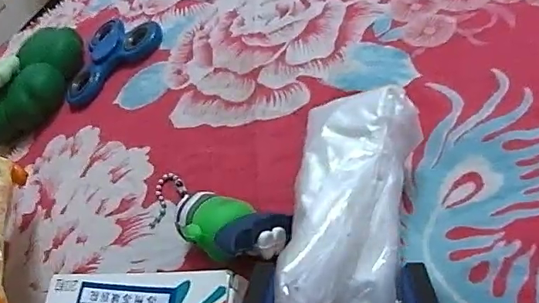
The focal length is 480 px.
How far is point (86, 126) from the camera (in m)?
0.24
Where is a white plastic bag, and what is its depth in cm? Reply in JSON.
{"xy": [337, 267], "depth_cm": 11.4}
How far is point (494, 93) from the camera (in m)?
0.16
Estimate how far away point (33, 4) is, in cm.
160.4
